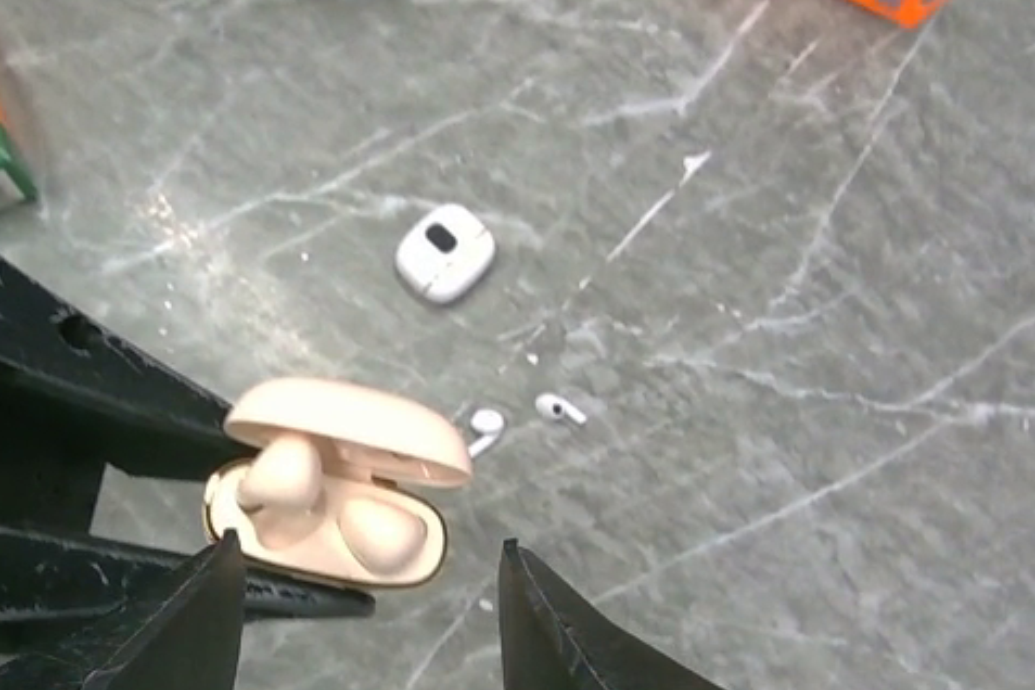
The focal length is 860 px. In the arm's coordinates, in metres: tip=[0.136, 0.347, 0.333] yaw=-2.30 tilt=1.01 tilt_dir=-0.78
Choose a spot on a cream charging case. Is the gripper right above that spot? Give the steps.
Cream charging case: pixel (367, 532)
Where the gripper would land: (359, 564)
Gap right in the picture ≈ 0.002 m
Gap up in the picture ≈ 0.007 m
Picture right, in the arm's axes = (cos(yaw), sin(yaw)) = (cos(-2.30), sin(-2.30)) = (-0.666, -0.746)
Picture up, in the arm's axes = (-sin(yaw), cos(yaw)) = (0.746, -0.666)
Move = gap right × picture right + gap up × picture up = 0.002 × (-0.666, -0.746) + 0.007 × (0.746, -0.666) = (0.004, -0.006) m
Target = tip + move = (0.136, 0.347) + (0.004, -0.006) = (0.140, 0.341) m
Length of the move = √(0.004² + (-0.006)²) = 0.007 m
Lined up (within 0.02 m)? 0.007 < 0.02, so yes
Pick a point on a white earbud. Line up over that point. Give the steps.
White earbud: pixel (550, 406)
Where the gripper would land: (359, 564)
Gap right in the picture ≈ 0.116 m
Gap up in the picture ≈ 0.090 m
Picture right, in the arm's axes = (cos(yaw), sin(yaw)) = (cos(-2.30), sin(-2.30)) = (-0.666, -0.746)
Picture up, in the arm's axes = (-sin(yaw), cos(yaw)) = (0.746, -0.666)
Move = gap right × picture right + gap up × picture up = 0.116 × (-0.666, -0.746) + 0.090 × (0.746, -0.666) = (-0.010, -0.146) m
Target = tip + move = (0.136, 0.347) + (-0.010, -0.146) = (0.126, 0.201) m
Length of the move = √((-0.010)² + (-0.146)²) = 0.146 m
Lined up before moving (within 0.02 m)? 0.146 ≥ 0.02, so no
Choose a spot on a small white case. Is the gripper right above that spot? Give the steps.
Small white case: pixel (445, 254)
Where the gripper would land: (359, 564)
Gap right in the picture ≈ 0.055 m
Gap up in the picture ≈ 0.171 m
Picture right, in the arm's axes = (cos(yaw), sin(yaw)) = (cos(-2.30), sin(-2.30)) = (-0.666, -0.746)
Picture up, in the arm's axes = (-sin(yaw), cos(yaw)) = (0.746, -0.666)
Move = gap right × picture right + gap up × picture up = 0.055 × (-0.666, -0.746) + 0.171 × (0.746, -0.666) = (0.091, -0.155) m
Target = tip + move = (0.136, 0.347) + (0.091, -0.155) = (0.227, 0.192) m
Length of the move = √(0.091² + (-0.155)²) = 0.180 m
Lined up (within 0.02 m)? 0.180 ≥ 0.02, so no
